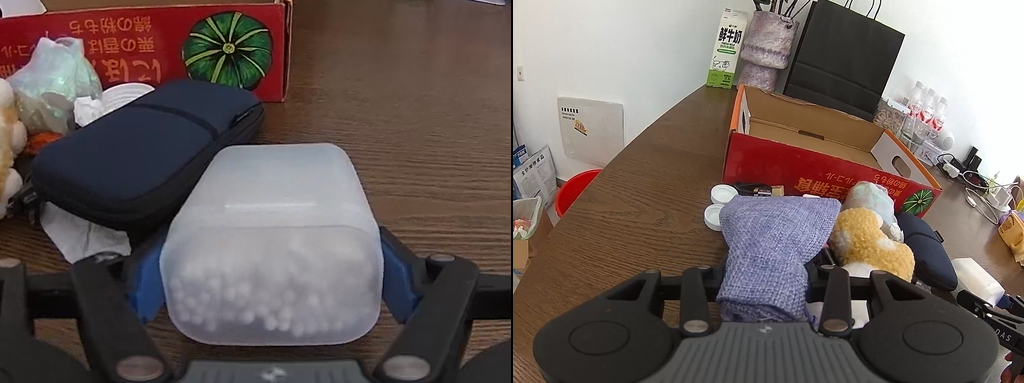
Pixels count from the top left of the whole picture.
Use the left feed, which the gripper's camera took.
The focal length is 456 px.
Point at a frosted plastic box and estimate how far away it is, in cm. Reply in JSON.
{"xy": [275, 236], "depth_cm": 10.7}
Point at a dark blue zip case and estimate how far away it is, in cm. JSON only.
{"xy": [147, 151], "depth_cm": 19.5}
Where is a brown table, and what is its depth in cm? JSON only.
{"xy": [488, 126], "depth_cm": 28.5}
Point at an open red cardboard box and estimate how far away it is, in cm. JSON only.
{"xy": [128, 41], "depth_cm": 28.3}
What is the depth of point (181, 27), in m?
0.277
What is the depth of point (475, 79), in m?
0.351
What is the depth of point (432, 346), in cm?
6.1
